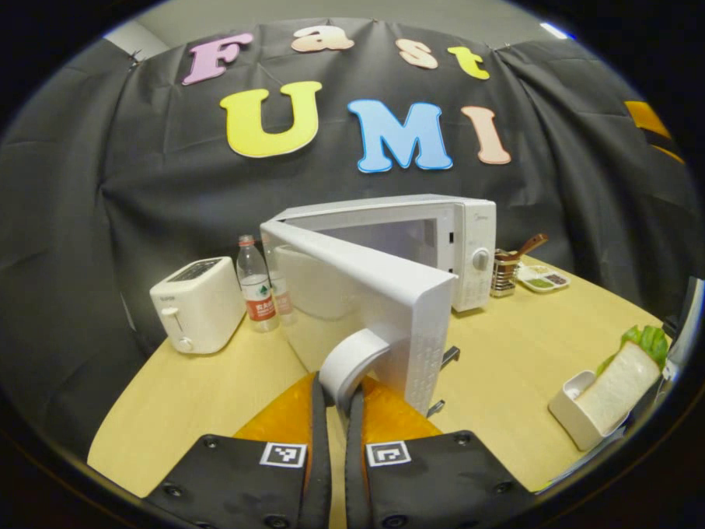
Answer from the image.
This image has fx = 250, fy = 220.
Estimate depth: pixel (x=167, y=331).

Estimated at 400mm.

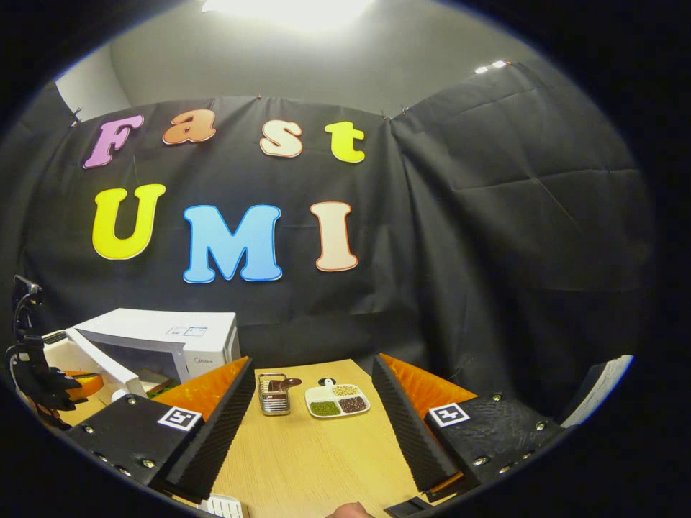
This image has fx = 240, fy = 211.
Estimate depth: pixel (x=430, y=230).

Estimated at 895mm.

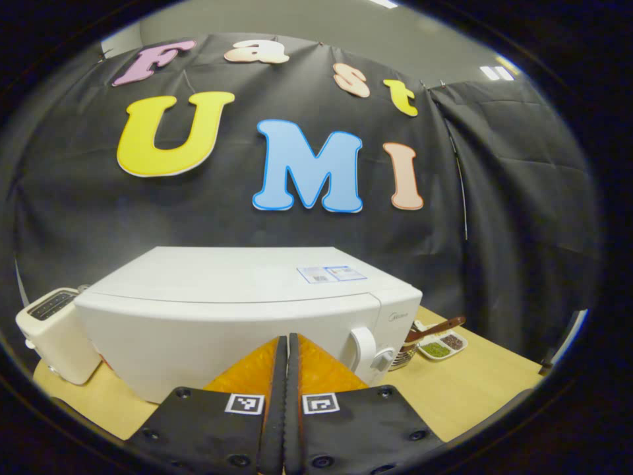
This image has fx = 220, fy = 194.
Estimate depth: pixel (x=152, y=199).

Estimated at 414mm.

